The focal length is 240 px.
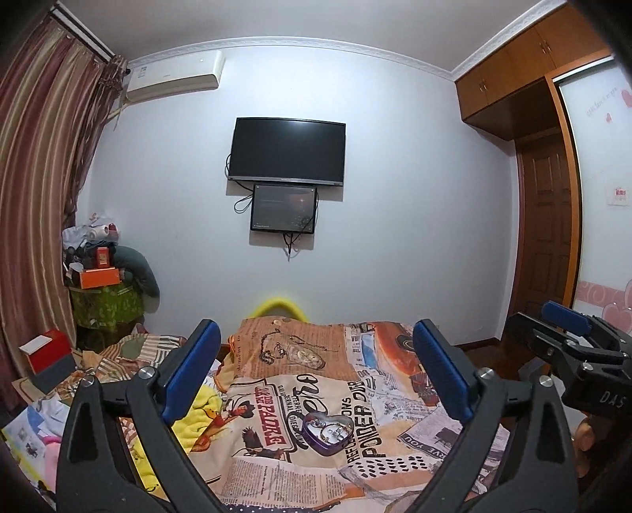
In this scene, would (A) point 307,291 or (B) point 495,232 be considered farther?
(B) point 495,232

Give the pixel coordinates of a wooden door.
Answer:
[546,232]

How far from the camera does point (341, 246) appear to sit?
1598 millimetres

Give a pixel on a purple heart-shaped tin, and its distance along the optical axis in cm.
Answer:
(327,429), 38.5 cm

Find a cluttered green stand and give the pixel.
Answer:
(107, 300)

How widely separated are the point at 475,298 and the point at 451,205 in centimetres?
85.7

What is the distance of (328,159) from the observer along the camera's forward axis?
4.801ft

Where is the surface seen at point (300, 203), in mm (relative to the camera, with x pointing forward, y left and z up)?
(1465, 98, 312)

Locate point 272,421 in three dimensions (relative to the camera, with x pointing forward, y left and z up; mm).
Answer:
(394, 87, -332)

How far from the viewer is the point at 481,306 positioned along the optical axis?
1800 millimetres

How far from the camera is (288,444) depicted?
335 mm

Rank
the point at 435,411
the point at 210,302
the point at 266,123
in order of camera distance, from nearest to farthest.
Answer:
the point at 435,411, the point at 266,123, the point at 210,302

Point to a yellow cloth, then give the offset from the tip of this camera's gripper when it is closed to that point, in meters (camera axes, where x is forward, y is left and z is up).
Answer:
(196, 410), offset (0.322, 0.295, -0.350)

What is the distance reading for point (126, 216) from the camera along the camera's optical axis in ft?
4.570

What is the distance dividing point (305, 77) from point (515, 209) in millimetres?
2180

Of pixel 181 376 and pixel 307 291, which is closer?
pixel 181 376

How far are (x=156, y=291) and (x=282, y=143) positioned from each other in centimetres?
133.4

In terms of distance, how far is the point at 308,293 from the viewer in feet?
5.270

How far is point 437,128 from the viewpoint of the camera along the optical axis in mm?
1594

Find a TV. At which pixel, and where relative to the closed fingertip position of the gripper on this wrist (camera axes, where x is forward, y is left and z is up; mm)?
[288, 152], offset (1301, 180, 679)

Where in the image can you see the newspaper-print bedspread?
[277, 466]

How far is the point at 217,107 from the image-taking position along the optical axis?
140.9 centimetres

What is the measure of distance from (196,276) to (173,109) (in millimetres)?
1282
